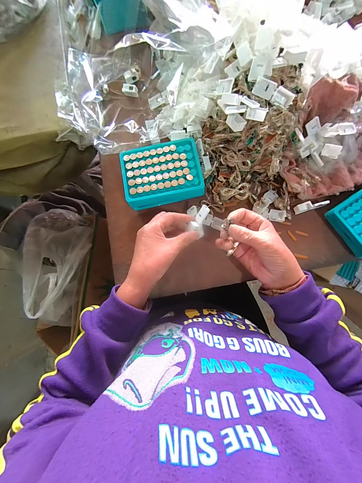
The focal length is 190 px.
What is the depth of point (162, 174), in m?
0.319
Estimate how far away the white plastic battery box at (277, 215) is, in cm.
34.3
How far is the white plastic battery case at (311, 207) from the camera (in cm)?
34.2
